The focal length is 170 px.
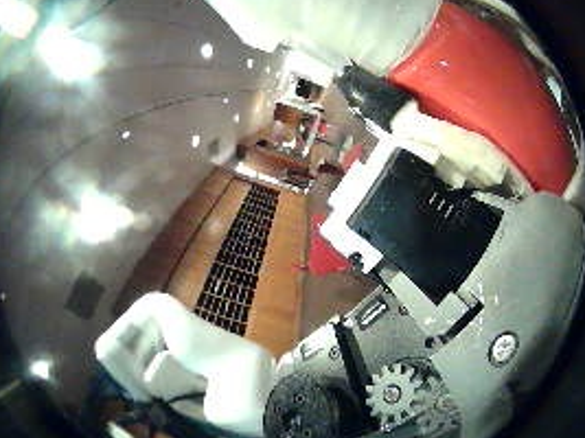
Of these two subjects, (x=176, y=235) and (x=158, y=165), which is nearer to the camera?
(x=158, y=165)

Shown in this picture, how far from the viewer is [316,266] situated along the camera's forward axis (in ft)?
3.103

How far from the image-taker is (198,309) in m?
2.081

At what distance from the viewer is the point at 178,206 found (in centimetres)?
311.5

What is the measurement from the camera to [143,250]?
227.3 cm

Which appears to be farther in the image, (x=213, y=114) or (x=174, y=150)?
(x=213, y=114)

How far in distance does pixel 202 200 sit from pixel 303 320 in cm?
319.3

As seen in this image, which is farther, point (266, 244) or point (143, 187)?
point (266, 244)

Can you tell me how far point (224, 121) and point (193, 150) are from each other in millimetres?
1213

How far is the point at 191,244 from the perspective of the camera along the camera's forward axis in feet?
9.024

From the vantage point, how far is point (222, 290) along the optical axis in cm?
247.3

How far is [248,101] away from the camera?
412.3 cm

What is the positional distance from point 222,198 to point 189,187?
0.821 m

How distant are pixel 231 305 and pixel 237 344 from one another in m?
2.564

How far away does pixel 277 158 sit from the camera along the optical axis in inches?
207.05

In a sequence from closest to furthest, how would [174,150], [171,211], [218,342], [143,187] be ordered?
[218,342] < [143,187] < [174,150] < [171,211]

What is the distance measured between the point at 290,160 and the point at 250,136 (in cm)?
180.0

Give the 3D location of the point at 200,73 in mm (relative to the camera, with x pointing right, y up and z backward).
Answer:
(-1552, 2443, -1957)

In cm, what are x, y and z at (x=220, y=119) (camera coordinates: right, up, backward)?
(-168.8, 231.7, -332.2)

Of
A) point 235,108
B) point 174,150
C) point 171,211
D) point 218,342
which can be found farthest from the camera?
point 235,108

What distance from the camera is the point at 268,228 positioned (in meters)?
3.737

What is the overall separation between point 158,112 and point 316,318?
3.574 m

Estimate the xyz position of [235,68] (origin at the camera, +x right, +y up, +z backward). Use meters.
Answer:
(-1.255, 3.307, -2.728)
